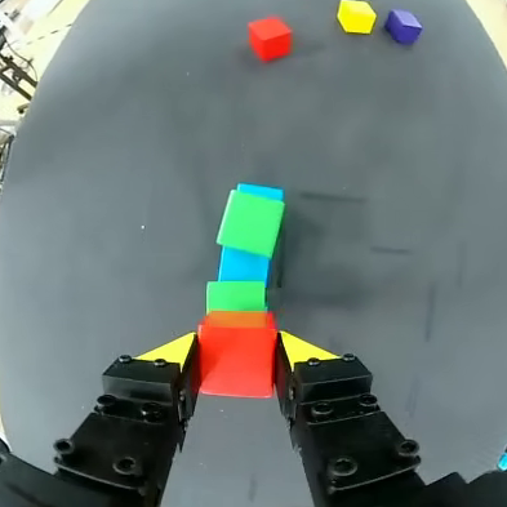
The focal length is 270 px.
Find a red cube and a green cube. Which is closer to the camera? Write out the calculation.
Red cube: at (268, 32), depth ≈ 19.1 cm
Green cube: at (252, 221), depth ≈ 14.1 cm
Compare the depths: 14.1 < 19.1
Closer to the camera: green cube
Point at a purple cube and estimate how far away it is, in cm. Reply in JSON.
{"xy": [397, 26], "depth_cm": 19.6}
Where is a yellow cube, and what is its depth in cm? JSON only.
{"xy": [357, 17], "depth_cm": 19.6}
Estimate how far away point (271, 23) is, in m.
0.193
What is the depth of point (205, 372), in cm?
9.7
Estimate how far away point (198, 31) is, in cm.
23.2
